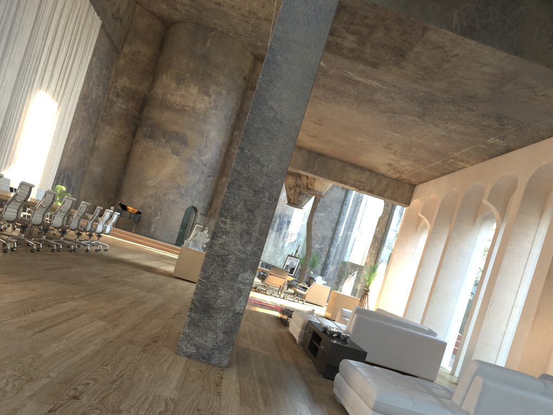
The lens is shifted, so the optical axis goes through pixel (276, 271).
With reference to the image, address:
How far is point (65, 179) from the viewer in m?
21.9

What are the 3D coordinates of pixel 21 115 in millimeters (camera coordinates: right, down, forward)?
(-8634, -5287, 16059)

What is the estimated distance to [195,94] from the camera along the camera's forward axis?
24.4 meters

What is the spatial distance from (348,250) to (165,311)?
24206 mm

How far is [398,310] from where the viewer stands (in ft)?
87.4

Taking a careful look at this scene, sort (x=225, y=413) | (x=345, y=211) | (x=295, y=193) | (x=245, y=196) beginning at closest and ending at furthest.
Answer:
(x=225, y=413) < (x=245, y=196) < (x=295, y=193) < (x=345, y=211)

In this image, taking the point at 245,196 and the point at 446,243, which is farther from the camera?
the point at 446,243

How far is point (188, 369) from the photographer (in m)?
3.57

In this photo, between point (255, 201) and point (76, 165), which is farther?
point (76, 165)

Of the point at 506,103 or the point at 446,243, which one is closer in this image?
the point at 506,103

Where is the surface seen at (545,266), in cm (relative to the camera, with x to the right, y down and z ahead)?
(346, -7, 612)

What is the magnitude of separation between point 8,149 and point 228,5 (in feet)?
39.0

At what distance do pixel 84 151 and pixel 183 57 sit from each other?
703 centimetres

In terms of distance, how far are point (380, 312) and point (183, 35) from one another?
2145 cm

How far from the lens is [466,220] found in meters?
9.12

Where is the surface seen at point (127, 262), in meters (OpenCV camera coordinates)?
(-3.38, -0.21, 10.79)

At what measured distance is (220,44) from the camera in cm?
2452

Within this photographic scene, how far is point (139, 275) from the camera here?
28.8ft

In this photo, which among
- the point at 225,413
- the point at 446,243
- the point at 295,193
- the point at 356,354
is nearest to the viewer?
the point at 225,413

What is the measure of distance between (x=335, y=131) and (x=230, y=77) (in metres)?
17.6

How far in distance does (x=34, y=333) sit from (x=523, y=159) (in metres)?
7.21

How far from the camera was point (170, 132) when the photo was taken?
24402mm

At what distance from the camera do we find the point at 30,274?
5518 millimetres
